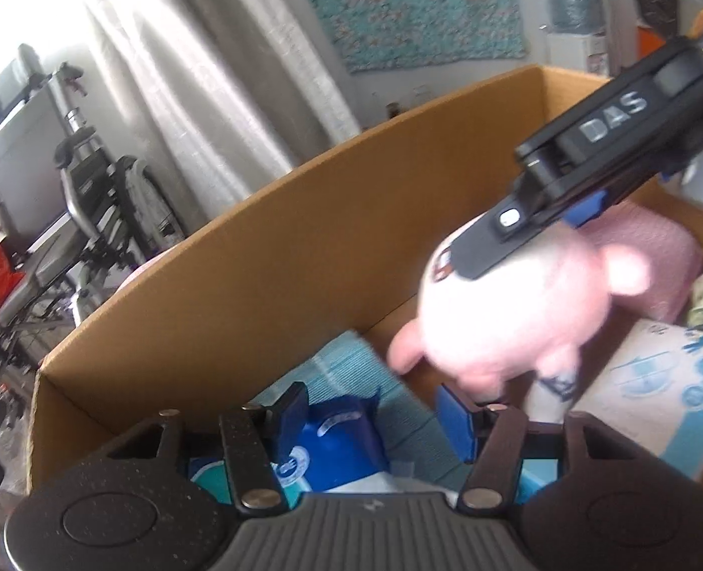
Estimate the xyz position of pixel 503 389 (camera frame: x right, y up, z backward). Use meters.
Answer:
(0.072, -0.050, -0.162)

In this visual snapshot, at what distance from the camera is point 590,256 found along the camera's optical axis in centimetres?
13.3

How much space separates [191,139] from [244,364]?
64.9cm

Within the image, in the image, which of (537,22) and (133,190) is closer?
(133,190)

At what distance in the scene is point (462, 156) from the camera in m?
0.22

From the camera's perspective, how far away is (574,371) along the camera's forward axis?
13.5cm

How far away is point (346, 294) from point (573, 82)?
0.759 ft

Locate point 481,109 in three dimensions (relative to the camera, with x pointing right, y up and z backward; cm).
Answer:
(8.2, 11.5, -21.1)

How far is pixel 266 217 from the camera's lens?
17.8 centimetres

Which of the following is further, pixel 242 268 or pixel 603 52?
pixel 603 52

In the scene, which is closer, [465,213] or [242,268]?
[242,268]

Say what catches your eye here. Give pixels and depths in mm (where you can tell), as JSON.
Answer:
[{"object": "blue tissue pack", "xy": [339, 436]}, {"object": "mask box", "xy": [669, 391], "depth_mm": 109}]

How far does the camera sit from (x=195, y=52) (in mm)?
541

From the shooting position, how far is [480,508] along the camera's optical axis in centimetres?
5.5

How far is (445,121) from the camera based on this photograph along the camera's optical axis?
0.20m

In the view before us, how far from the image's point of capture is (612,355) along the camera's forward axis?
0.496 ft

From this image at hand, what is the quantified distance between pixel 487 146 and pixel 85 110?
127.8 cm

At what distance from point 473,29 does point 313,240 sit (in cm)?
174.0
